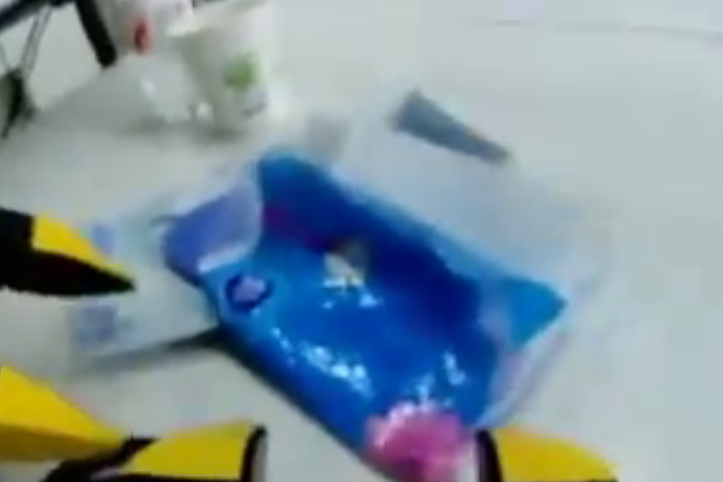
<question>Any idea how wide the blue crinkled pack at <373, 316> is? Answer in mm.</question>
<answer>74mm</answer>
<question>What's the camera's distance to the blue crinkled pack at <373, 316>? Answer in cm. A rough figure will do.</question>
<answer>18cm</answer>
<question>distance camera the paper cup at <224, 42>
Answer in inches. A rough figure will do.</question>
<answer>12in</answer>
